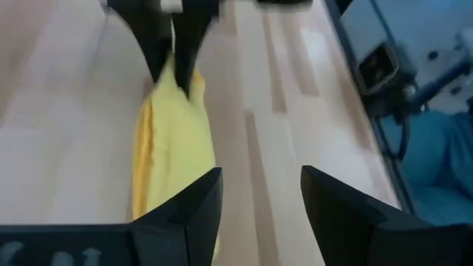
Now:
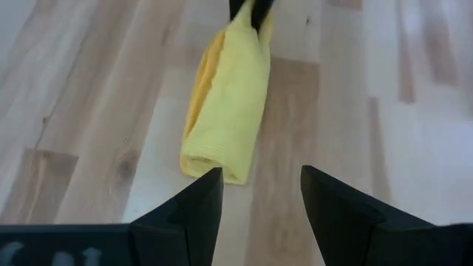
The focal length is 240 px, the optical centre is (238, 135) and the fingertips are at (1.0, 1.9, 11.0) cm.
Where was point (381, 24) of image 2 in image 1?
[254, 46]
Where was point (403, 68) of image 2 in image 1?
[273, 83]
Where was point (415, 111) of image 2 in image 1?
[286, 120]
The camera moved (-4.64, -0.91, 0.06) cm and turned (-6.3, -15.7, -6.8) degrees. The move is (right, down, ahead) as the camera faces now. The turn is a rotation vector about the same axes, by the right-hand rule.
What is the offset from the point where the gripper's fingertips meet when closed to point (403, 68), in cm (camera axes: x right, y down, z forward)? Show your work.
Same point in image 1: (273, 83)
Lens distortion: small
Corrected for the turn = (273, 83) rotated by (6.3, 15.7, 6.8) degrees = (356, 58)
Parallax in x = 356 - 403 = -47 px
Pixels from centre = 356 - 238 = 118 px
Depth = (focal length × move right - pixels from centre × move ahead) / parallax = (240 × (-4.64) - 118 × 0.06) / (-47) = (-1113.6 - 7.08) / (-47) = -1120.68 / (-47) = 23.8 cm
Right of the camera ≈ 16.5 cm
Down from the camera ≈ -6.8 cm
From the fingertips = (right, down, depth) - fingertips = (16.5, -6.8, 23.8) - (1.0, 1.9, 11.0) = (15.5, -8.7, 12.8) cm
Between the fingers? no
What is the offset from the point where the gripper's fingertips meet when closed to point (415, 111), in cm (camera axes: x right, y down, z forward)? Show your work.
Same point in image 1: (286, 120)
Lens distortion: small
Corrected for the turn = (286, 120) rotated by (6.3, 15.7, 6.8) degrees = (365, 101)
Parallax in x = 365 - 415 = -50 px
Pixels from centre = 365 - 238 = 127 px
Depth = (focal length × move right - pixels from centre × move ahead) / parallax = (240 × (-4.64) - 127 × 0.06) / (-50) = (-1113.6 - 7.62) / (-50) = -1121.22 / (-50) = 22.4 cm
Right of the camera ≈ 16.7 cm
Down from the camera ≈ -2.3 cm
From the fingertips = (right, down, depth) - fingertips = (16.7, -2.3, 22.4) - (1.0, 1.9, 11.0) = (15.7, -4.2, 11.4) cm
Between the fingers? no
